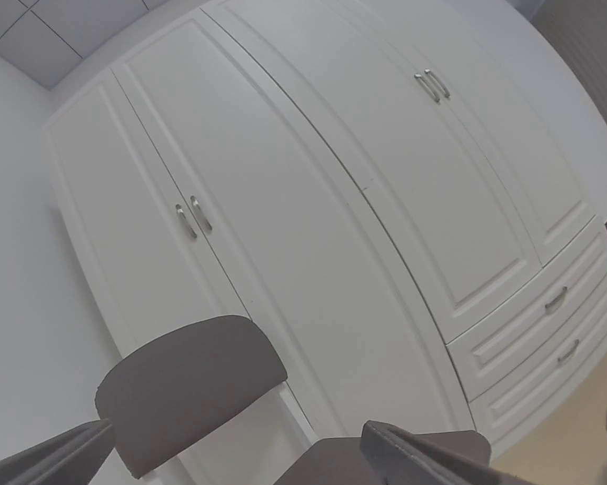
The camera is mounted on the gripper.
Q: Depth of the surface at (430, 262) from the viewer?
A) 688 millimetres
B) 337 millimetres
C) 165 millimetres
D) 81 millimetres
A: A
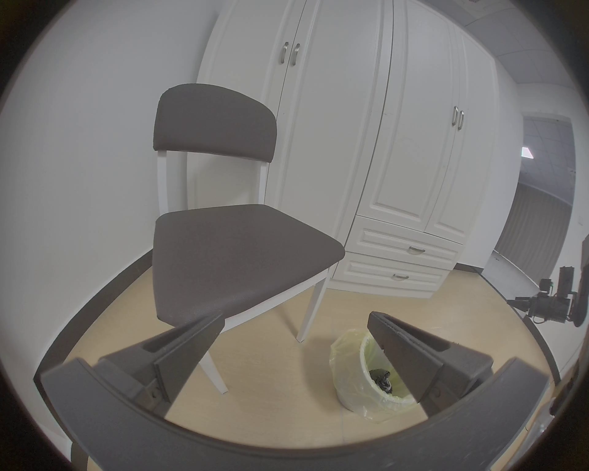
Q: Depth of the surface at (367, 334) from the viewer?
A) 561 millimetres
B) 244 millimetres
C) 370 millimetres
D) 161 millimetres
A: C
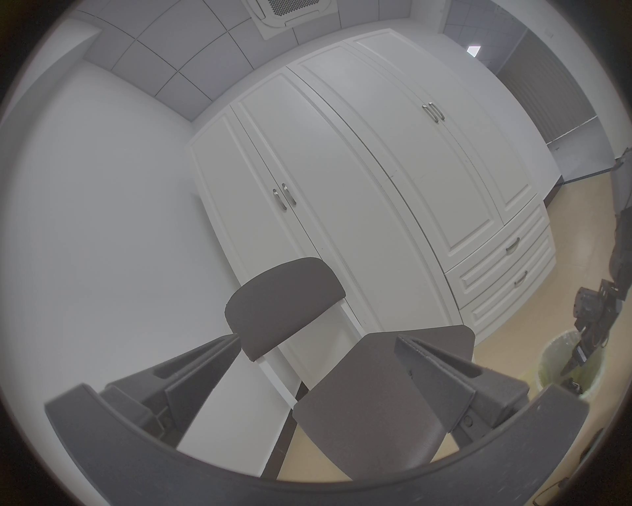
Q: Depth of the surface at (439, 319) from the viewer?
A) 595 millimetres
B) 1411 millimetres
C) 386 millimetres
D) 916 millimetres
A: A
